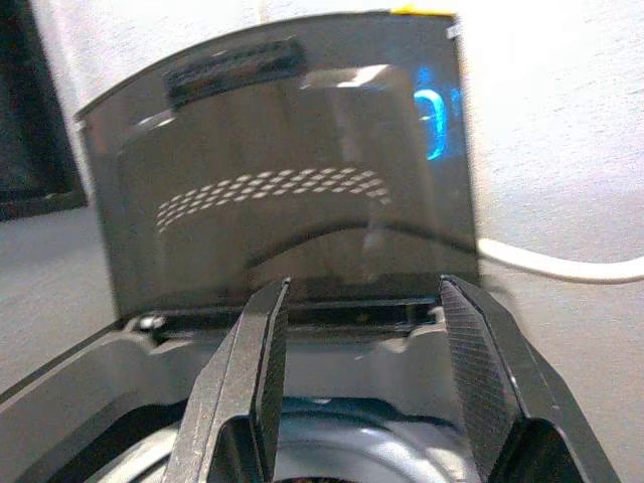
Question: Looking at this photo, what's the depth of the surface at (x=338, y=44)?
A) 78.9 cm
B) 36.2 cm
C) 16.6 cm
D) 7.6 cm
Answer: B

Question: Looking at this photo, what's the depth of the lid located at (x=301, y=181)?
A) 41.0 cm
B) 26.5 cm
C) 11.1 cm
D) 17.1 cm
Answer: A

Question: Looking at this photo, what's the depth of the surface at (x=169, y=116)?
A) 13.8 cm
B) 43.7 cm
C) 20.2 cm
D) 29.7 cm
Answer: B

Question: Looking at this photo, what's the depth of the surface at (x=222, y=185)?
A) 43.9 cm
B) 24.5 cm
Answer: A

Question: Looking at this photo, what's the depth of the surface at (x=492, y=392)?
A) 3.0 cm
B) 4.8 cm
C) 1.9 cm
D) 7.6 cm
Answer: D

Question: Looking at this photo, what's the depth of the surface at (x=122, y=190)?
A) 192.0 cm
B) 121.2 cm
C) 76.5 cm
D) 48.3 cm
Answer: D

